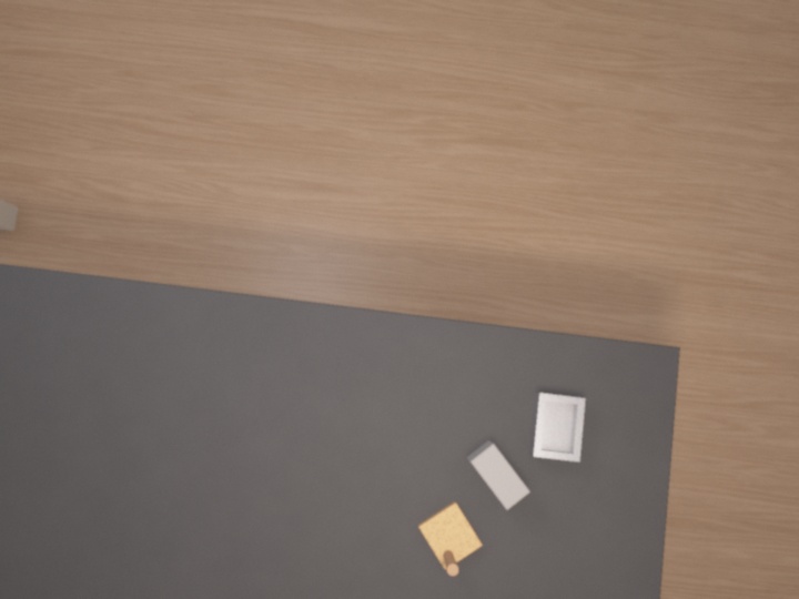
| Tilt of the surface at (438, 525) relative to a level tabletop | 0° |
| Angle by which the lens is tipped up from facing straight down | 6° |
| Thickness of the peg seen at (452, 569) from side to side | 1.3 cm |
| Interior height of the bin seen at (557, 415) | 2.0 cm |
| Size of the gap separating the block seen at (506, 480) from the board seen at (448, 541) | 4.5 cm |
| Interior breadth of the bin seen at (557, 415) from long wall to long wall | 4.1 cm |
